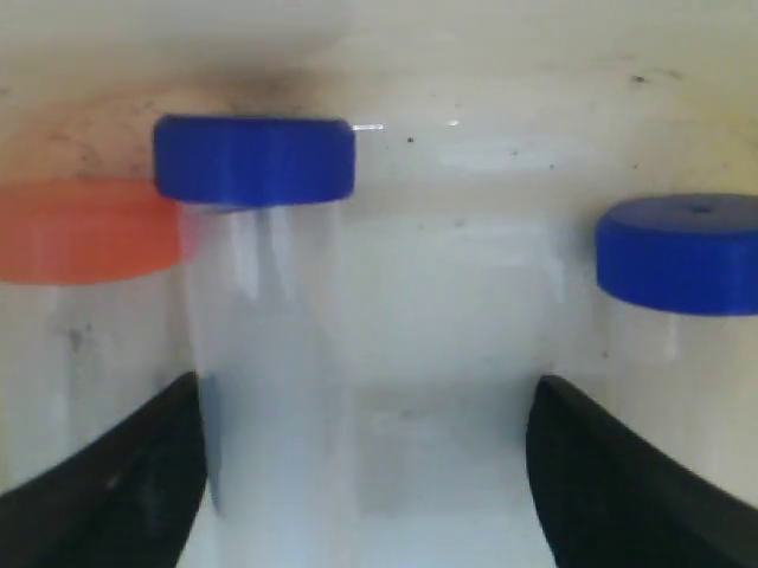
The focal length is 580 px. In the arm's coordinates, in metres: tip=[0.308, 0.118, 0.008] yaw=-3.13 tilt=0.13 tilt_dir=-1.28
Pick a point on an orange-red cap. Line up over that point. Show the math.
Orange-red cap: pixel (83, 231)
Going straight down, the gripper lands at: (375, 400)
Offset right in the image ≈ -0.047 m
Offset up in the image ≈ 0.041 m
Image right, in the arm's axes = (cos(yaw), sin(yaw)) = (cos(-3.13), sin(-3.13)) = (-1.000, -0.012)
Image up, in the arm's axes = (-sin(yaw), cos(yaw)) = (0.012, -1.000)
Move = offset right × image right + offset up × image up = -0.047 × (-1.000, -0.012) + 0.041 × (0.012, -1.000) = (0.047, -0.040) m
Goal = tip + move = (0.308, 0.118) + (0.047, -0.040) = (0.355, 0.078) m
Distance to move = √(0.047² + (-0.040)²) = 0.062 m
Lined up before moving (within 0.02 m)? 0.062 ≥ 0.02, so no
